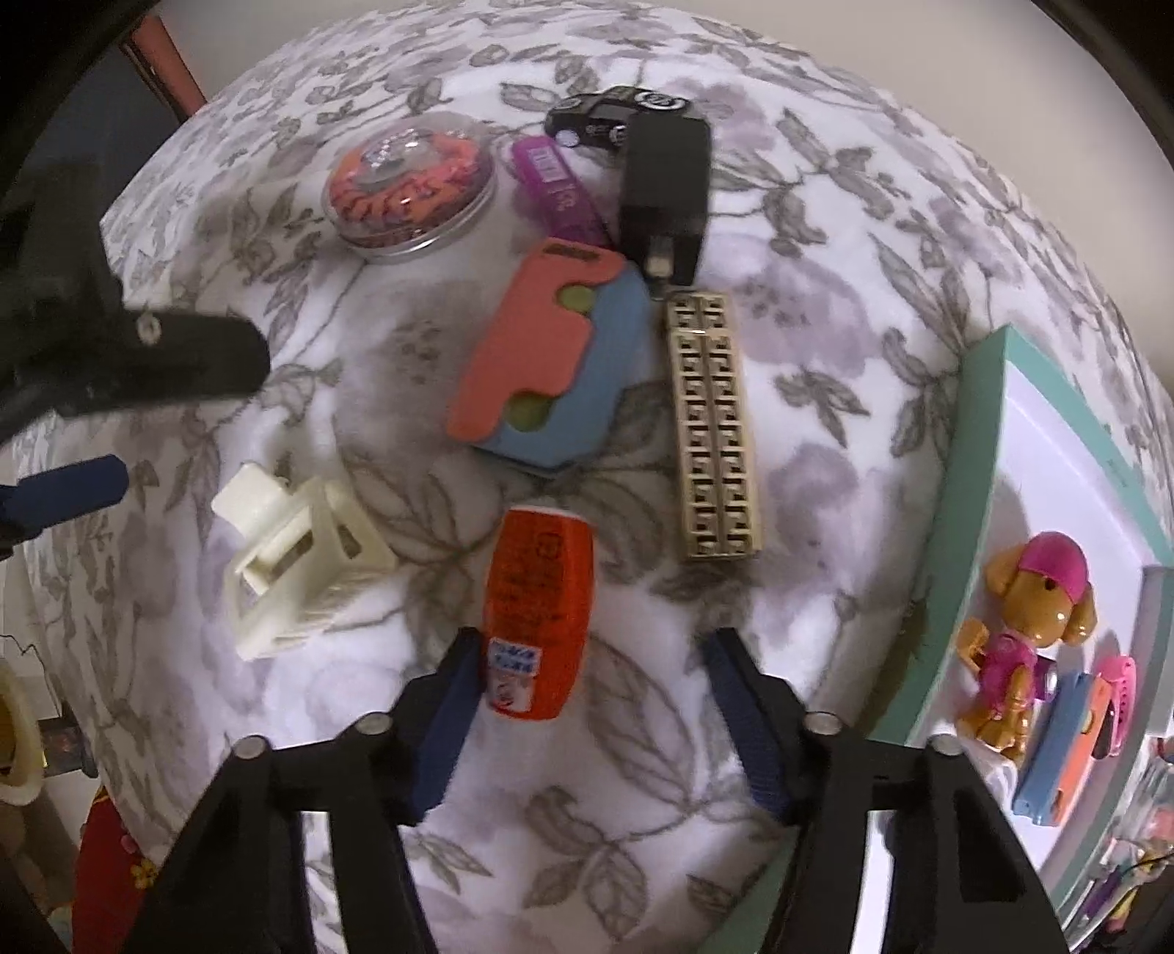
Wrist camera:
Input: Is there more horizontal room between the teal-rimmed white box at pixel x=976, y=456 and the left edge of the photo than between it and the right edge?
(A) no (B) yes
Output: B
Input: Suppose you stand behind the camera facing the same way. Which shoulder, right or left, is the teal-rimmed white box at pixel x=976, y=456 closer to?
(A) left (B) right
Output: B
